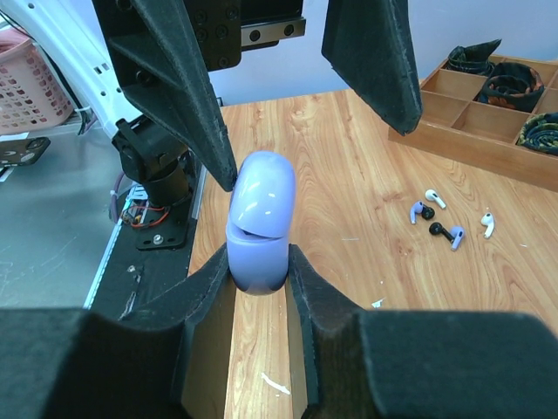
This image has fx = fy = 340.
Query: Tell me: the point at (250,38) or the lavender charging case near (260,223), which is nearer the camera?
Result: The lavender charging case near (260,223).
